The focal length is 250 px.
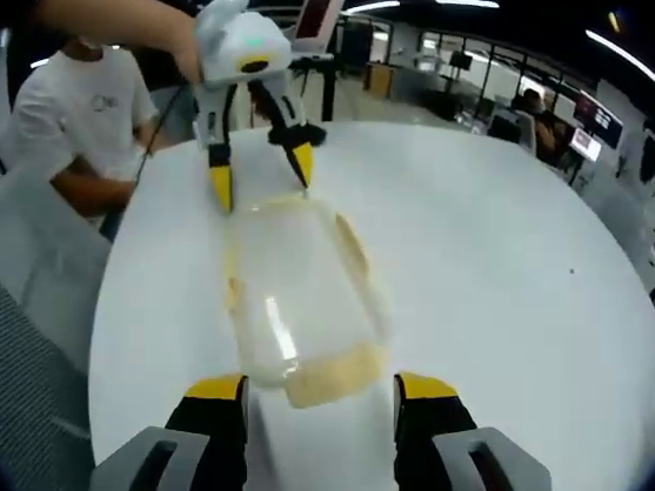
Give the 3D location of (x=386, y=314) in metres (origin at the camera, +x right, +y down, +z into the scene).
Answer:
(0.046, 0.053, 0.184)

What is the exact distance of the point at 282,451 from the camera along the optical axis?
10.8 centimetres

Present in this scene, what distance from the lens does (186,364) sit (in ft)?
0.455

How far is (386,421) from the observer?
12.7 cm

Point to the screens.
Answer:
[588, 138]

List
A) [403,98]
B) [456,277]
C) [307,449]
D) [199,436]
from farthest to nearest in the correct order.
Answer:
[403,98]
[456,277]
[307,449]
[199,436]

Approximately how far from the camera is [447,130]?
60.0 centimetres

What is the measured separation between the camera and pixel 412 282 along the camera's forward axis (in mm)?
208

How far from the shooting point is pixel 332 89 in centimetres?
64.8

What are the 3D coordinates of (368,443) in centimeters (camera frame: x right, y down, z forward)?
(2.7, 12.1, 11.6)

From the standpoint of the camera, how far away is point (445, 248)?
244 mm

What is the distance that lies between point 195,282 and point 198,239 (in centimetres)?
5.4

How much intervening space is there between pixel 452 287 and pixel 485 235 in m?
0.116

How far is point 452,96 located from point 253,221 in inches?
202.46

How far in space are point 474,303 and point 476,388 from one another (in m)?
0.081

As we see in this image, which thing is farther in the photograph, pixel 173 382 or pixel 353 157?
pixel 353 157

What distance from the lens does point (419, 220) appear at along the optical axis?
0.896 feet

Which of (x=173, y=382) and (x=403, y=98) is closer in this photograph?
(x=173, y=382)
